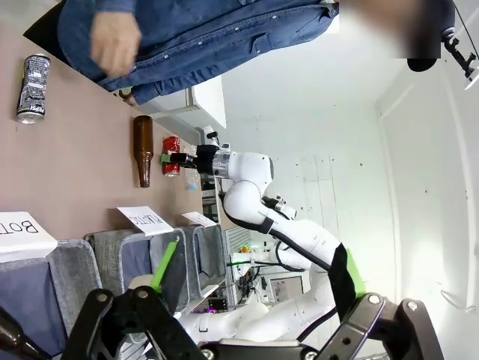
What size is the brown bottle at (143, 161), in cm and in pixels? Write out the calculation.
Physical size ≈ 19.4 cm
Opposite edges: (143, 115), (143, 187)
Size in pixels = 187 - 115 = 72 px
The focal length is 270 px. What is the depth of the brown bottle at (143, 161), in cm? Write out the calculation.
Depth = focal length · physical size / size in pixels = 270 · 19.4 / 72 = 72.8 cm
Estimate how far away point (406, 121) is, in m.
2.704
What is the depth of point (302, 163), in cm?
351.9
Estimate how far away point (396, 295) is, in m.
3.036
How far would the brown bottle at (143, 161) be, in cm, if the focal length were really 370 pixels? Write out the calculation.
Depth = focal length · physical size / size in pixels = 370 · 19.4 / 72 = 99.7 cm
